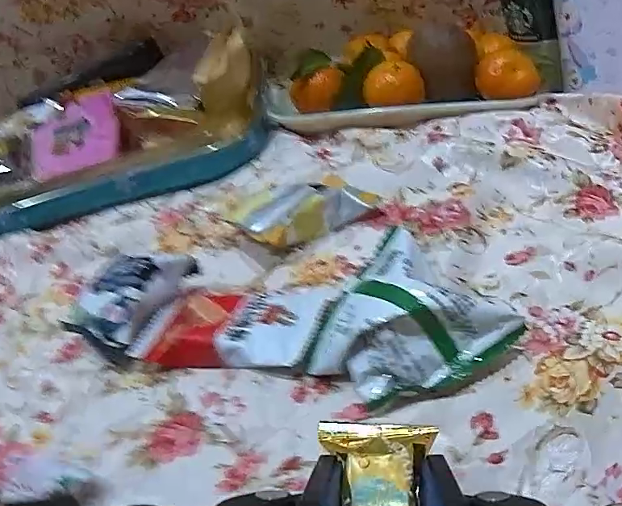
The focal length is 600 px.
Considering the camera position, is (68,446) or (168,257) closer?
(68,446)

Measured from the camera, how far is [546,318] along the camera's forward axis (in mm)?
223

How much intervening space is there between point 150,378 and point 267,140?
20.7 centimetres

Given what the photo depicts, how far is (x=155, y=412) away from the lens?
228mm

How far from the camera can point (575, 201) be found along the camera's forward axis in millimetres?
284

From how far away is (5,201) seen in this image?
1.250ft

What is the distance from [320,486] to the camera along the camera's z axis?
4.26 inches

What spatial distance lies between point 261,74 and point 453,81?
15.6 centimetres

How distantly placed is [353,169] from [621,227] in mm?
152

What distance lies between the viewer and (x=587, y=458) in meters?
0.17

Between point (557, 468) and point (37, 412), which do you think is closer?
point (557, 468)

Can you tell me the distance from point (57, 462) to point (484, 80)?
1.110 feet

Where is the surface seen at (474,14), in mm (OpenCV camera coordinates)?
(132, -204, 467)

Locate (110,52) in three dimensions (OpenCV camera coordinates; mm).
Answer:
(-189, -188, 520)

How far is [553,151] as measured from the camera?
1.060 feet

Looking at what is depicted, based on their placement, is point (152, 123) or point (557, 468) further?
point (152, 123)

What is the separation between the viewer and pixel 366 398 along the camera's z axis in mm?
201

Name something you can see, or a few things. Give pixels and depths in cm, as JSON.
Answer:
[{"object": "gold-foil candy", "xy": [379, 496], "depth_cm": 12.3}]
